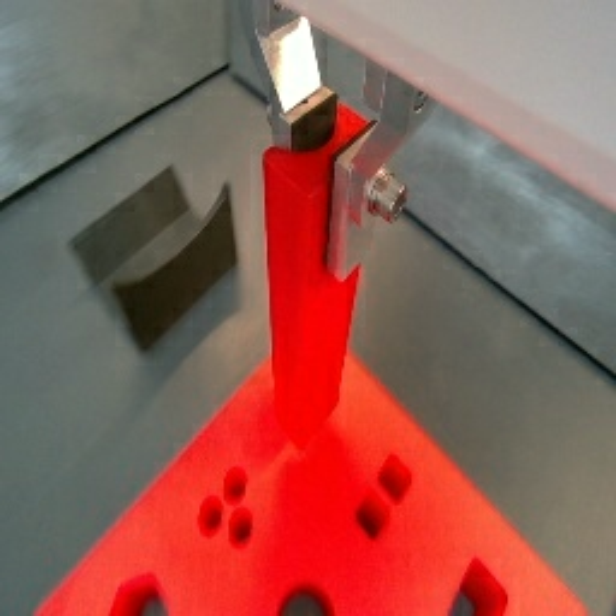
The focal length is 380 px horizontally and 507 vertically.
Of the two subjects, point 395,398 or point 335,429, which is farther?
point 395,398

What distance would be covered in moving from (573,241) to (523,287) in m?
0.052

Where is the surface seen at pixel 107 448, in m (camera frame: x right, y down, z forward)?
(-0.157, 0.084, 0.304)

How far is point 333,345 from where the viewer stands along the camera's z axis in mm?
195

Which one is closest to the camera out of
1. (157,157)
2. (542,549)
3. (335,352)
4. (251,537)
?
(335,352)

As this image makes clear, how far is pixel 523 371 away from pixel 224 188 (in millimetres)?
303

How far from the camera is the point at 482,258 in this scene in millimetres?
396

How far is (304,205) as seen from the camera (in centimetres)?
12.0

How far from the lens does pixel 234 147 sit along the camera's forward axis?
0.479 m

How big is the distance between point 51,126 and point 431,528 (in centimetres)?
50.2

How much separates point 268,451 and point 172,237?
0.225 m

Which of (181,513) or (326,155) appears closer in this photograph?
(326,155)

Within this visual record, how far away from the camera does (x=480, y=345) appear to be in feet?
1.180

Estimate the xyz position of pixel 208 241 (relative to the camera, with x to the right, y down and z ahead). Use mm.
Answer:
(-85, -47, 346)

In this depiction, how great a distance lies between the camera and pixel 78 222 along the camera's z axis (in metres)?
0.413

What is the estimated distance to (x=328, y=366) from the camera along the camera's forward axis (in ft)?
0.675

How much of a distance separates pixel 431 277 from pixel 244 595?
288 millimetres

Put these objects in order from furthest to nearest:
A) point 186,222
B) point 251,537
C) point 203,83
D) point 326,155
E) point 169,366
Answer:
1. point 203,83
2. point 186,222
3. point 169,366
4. point 251,537
5. point 326,155

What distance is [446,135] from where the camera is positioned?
407mm

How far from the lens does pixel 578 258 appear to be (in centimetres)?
35.3

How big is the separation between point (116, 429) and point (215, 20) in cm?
44.5

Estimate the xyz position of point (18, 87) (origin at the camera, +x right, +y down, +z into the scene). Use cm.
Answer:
(-31.2, -18.5, 41.2)
